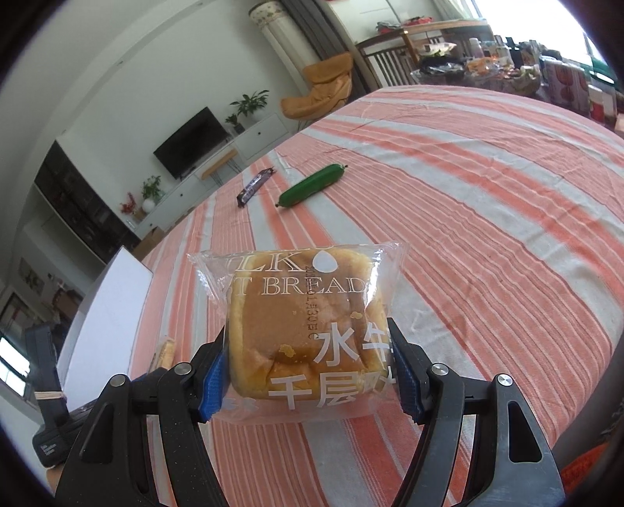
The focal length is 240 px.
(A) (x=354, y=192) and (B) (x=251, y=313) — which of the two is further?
(A) (x=354, y=192)

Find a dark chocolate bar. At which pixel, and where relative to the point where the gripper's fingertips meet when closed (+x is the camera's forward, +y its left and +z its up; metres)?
(256, 185), offset (0.300, 0.100, 0.171)

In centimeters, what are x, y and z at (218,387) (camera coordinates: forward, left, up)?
(7.7, 3.4, -4.9)

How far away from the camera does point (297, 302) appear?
0.10 m

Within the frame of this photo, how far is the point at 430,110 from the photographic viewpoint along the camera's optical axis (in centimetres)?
32.3

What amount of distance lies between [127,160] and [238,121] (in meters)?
1.55

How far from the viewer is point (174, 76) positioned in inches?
75.21

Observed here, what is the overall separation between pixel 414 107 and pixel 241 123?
2.69 metres

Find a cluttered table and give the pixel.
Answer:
(507, 66)

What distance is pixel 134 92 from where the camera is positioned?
5.991ft

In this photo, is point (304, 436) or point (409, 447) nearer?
point (409, 447)

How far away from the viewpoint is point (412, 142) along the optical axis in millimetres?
279

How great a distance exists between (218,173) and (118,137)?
5.111ft

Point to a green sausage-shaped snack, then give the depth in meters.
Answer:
(312, 185), 0.300 meters

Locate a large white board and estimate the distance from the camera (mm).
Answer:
[105, 312], 293 mm

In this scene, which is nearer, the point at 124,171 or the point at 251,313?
the point at 251,313

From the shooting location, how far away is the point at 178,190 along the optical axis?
8.334ft

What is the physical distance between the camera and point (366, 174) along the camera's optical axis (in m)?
0.28

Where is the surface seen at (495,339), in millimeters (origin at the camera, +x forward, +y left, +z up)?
(100, -106, -46)

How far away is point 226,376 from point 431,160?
278 mm

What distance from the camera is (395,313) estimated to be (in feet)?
0.49
